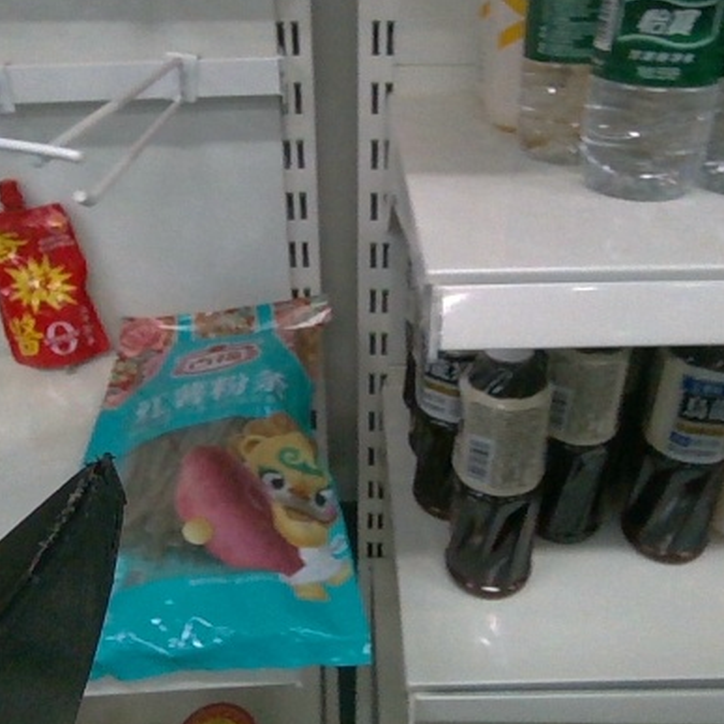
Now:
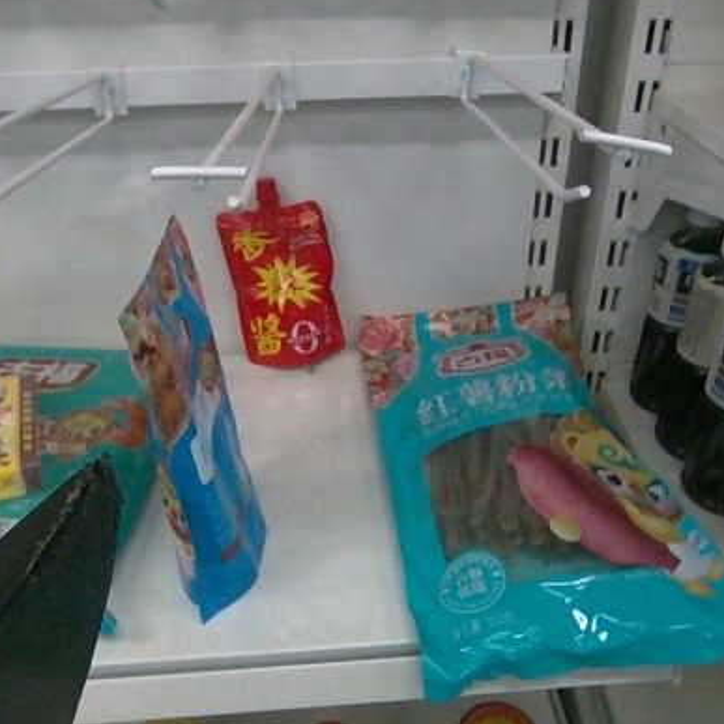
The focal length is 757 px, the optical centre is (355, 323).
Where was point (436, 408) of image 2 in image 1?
[151, 410]
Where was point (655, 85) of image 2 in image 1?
[388, 86]
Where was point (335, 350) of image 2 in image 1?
[100, 351]
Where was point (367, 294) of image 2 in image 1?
[134, 296]
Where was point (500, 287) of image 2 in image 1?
[267, 288]
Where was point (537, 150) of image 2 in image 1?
[281, 152]
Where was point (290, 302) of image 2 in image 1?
[45, 303]
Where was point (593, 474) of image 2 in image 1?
[259, 477]
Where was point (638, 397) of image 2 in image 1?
[409, 399]
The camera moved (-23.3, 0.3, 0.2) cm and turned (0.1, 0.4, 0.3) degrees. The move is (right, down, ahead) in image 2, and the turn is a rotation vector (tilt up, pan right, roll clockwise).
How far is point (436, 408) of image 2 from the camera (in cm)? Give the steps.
Same point in image 1: (151, 410)
Lens distortion: small
Corrected for the turn = (151, 410) rotated by (-0.1, -0.4, -0.3) degrees = (146, 413)
Parallax in x = 146 - 436 = -290 px
Pixels from centre = 146 - 355 = -209 px
Depth = (focal length × move right - pixels from centre × move ahead) / parallax = (757 × (-23.3) - (-209) × 0.2) / (-290) = (-17638.1 - (-41.8)) / (-290) = -17596.3 / (-290) = 60.7 cm
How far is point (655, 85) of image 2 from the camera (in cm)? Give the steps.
Same point in image 1: (388, 86)
Lens distortion: small
Corrected for the turn = (388, 86) rotated by (-0.1, -0.4, -0.3) degrees = (381, 87)
Parallax in x = 381 - 655 = -274 px
Pixels from centre = 381 - 355 = 26 px
Depth = (focal length × move right - pixels from centre × move ahead) / parallax = (757 × (-23.3) - 26 × 0.2) / (-274) = (-17638.1 - 5.2) / (-274) = -17643.3 / (-274) = 64.4 cm
